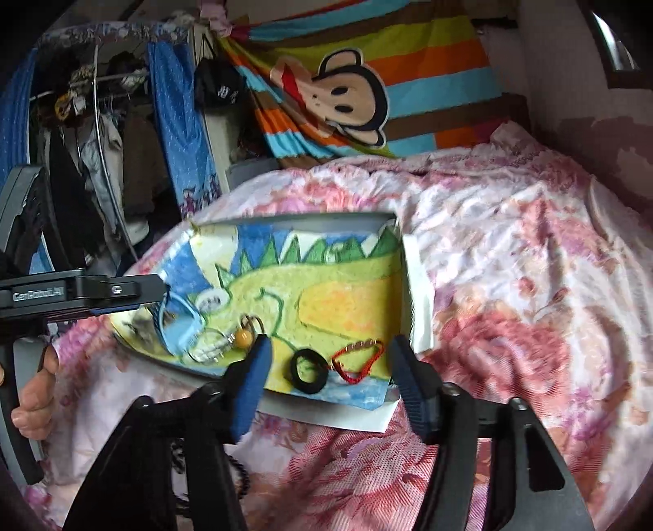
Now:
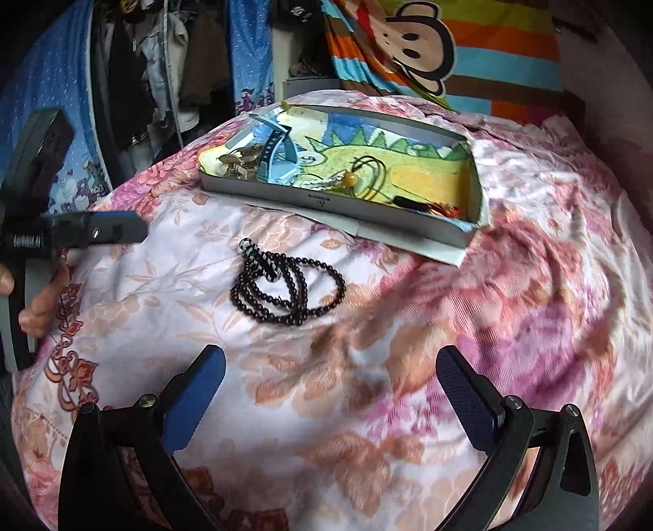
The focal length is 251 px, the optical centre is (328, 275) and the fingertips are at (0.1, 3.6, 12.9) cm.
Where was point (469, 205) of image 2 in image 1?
[400, 332]
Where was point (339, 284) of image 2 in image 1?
[241, 475]
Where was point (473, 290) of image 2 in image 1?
[382, 492]
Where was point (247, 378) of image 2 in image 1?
out of view
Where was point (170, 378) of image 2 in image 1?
out of view
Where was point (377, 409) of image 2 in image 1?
out of view
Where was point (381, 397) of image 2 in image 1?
out of view
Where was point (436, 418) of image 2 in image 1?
out of view
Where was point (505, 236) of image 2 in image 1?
[453, 364]
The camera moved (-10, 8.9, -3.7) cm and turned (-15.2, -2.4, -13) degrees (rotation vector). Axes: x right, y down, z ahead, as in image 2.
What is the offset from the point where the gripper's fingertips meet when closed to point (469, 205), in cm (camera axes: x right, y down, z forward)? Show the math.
Match in image 1: (400, 332)
Lens distortion: too large to triangulate
Depth by eye ≈ 25.7 cm
Right of the camera ≈ 16.9 cm
Down from the camera ≈ -8.4 cm
From the fingertips = (right, down, depth) - fingertips = (16.9, -8.4, 25.7) - (0.1, 3.6, 12.9) = (16.8, -12.0, 12.8) cm
Between the fingers? no
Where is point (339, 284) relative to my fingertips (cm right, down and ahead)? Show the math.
Match in image 1: (241, 475)
Lens distortion: too large to triangulate
Depth by eye ≈ 21.8 cm
Right of the camera = (x - centre x) * depth / focal length = (339 - 328) * 21.8 / 251 = 1.0 cm
Down from the camera = (y - centre y) * depth / focal length = (284 - 275) * 21.8 / 251 = 0.8 cm
From the fingertips = (right, down, depth) - fingertips = (1.0, 0.8, 21.8) - (0.1, 3.6, 12.9) = (0.9, -2.8, 8.9) cm
Between the fingers? no
